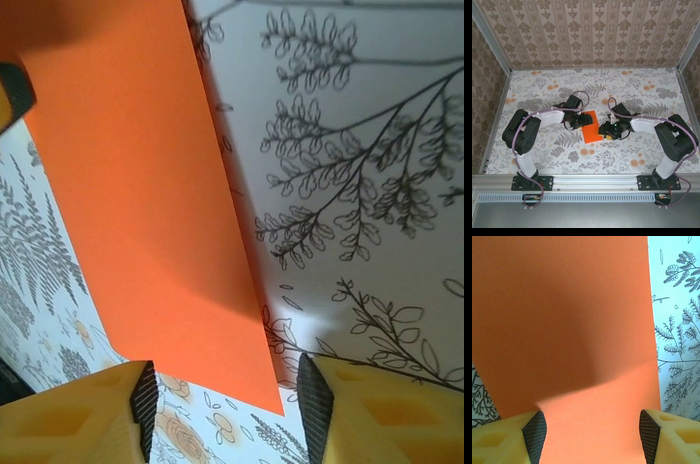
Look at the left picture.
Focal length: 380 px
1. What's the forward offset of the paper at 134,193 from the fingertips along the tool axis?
It's 4.2 centimeters.
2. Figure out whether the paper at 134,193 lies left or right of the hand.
Left, that's it.
